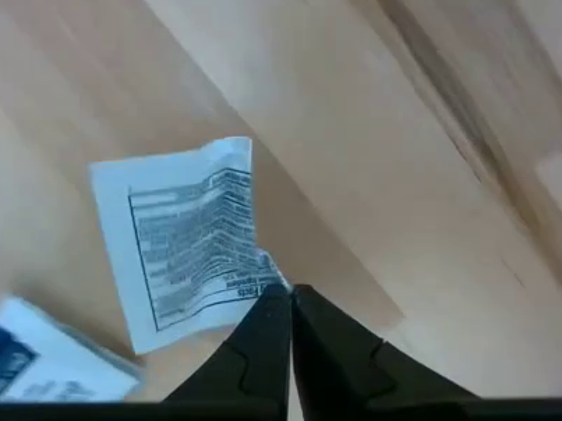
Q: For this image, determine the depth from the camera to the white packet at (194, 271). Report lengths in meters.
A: About 0.115 m.
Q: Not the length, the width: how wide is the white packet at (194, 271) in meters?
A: About 0.037 m.
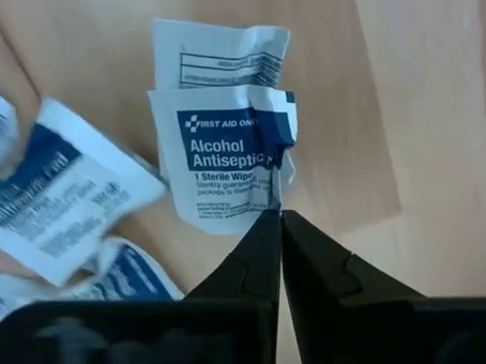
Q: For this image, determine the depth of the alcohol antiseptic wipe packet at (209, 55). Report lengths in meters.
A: About 0.094 m.
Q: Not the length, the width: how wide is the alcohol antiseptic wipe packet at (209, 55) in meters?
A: About 0.016 m.
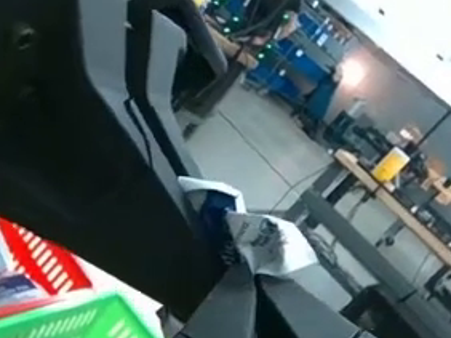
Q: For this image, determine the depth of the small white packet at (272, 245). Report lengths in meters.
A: About 0.104 m.
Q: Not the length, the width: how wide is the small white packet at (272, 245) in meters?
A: About 0.012 m.
